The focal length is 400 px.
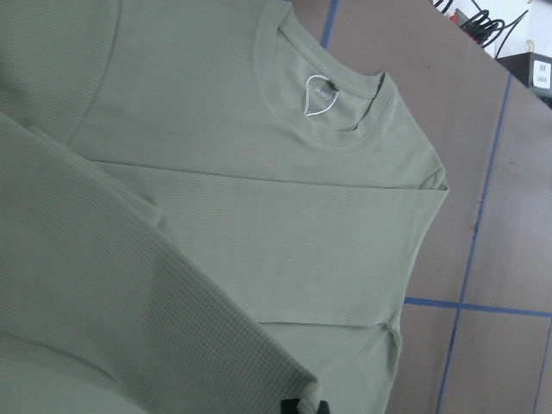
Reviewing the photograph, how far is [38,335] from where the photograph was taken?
0.842 ft

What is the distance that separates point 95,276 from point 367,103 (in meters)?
0.385

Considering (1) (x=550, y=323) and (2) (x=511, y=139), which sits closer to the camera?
(2) (x=511, y=139)

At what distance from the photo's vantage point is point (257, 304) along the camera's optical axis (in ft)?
1.381

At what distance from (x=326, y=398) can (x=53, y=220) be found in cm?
40.3

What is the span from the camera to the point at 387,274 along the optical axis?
0.542m

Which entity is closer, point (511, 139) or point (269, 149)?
point (269, 149)

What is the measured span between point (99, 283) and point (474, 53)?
0.633m

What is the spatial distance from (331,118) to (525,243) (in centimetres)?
55.8

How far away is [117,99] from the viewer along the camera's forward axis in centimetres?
32.5

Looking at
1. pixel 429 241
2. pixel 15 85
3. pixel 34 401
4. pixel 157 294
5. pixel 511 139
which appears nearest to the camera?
pixel 157 294

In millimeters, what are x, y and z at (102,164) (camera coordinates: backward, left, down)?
(-322, 140, -36)

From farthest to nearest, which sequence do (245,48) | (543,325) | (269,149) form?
1. (543,325)
2. (269,149)
3. (245,48)

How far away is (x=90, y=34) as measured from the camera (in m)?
0.310

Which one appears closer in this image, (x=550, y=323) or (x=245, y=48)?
(x=245, y=48)

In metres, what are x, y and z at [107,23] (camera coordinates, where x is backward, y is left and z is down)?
(-0.315, 0.133, -0.146)

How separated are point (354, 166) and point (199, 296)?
345 mm

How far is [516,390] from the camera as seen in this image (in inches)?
32.35

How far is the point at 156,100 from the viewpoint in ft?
1.124

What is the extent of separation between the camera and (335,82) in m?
0.457

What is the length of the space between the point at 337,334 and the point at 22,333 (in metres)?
0.344

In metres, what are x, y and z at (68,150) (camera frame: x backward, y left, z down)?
(-0.307, 0.159, -0.045)

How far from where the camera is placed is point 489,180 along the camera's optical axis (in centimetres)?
67.9
